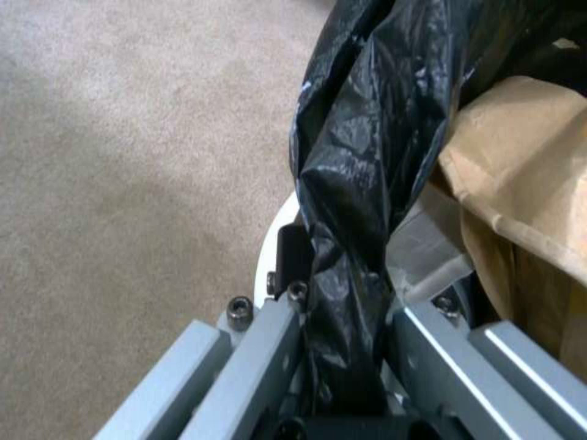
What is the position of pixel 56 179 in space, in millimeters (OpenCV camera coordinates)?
(-450, -58, 563)

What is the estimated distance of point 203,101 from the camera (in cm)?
75.3

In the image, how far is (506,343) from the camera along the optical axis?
3.28 inches

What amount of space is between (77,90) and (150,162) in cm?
24.8

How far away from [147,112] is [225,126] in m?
0.183

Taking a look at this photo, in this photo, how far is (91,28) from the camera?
2.634 feet

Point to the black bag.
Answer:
(355,184)

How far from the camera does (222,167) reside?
0.662 metres

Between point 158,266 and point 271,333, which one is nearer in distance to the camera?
point 271,333

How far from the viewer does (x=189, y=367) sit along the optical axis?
0.078 meters

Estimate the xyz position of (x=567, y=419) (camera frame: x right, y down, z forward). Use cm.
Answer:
(6.2, 3.4, 6.7)

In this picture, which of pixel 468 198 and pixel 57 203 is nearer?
pixel 468 198

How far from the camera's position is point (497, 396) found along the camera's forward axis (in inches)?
2.71

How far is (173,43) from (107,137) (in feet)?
1.075

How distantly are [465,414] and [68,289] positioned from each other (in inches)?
22.42

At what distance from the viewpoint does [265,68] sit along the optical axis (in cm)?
87.8

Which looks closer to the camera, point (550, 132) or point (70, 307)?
point (550, 132)

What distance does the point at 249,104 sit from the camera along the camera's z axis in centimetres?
78.4
